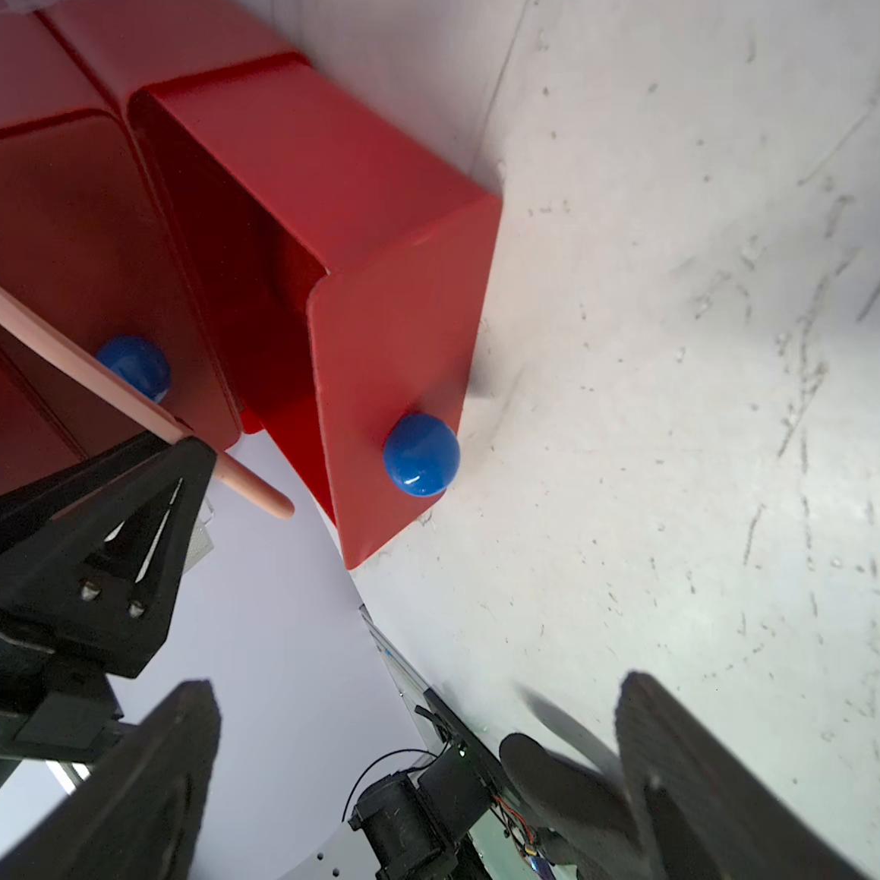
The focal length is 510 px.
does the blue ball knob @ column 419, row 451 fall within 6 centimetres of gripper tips no
